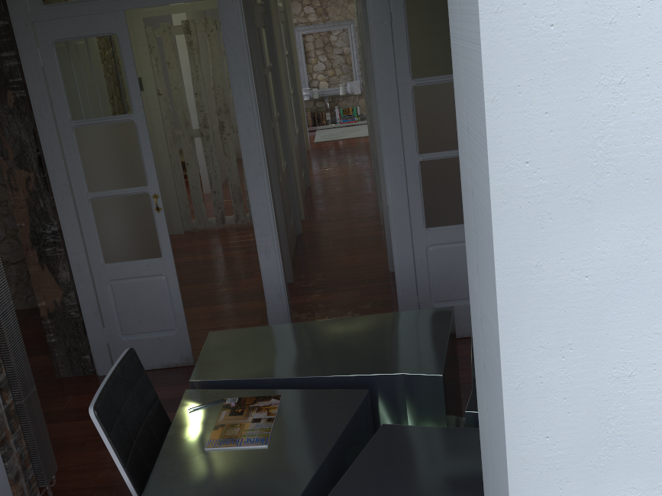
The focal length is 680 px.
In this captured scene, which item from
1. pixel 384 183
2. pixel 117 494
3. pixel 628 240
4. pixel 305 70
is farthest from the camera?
pixel 305 70

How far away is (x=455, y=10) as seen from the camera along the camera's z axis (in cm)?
81

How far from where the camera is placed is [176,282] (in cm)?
414

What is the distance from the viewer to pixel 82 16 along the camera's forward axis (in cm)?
361

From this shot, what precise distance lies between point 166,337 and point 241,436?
1993mm

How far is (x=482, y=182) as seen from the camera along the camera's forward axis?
0.78m

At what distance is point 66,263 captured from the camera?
163 inches

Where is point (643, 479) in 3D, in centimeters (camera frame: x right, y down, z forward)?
(50, 37, 111)

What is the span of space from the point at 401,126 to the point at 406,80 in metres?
0.26

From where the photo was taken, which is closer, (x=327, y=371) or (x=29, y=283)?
(x=327, y=371)

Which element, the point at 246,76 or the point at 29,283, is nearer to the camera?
the point at 246,76

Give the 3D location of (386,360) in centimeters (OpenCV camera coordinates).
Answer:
(23, 45, 278)

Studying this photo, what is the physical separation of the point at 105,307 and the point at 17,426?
1.48m

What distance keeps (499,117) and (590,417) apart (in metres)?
0.50

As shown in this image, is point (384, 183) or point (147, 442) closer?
point (147, 442)

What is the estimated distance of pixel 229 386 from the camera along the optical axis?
111 inches

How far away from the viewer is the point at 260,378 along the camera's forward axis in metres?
2.78

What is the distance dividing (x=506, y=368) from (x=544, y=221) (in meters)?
0.24

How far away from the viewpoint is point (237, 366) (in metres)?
2.89

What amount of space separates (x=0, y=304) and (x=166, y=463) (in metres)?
0.94

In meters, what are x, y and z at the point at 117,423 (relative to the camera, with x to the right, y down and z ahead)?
(-0.72, 0.59, 2.34)

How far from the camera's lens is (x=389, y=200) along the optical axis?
3940 millimetres

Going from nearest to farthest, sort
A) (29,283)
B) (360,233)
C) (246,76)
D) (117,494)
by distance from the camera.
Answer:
(117,494) → (246,76) → (29,283) → (360,233)
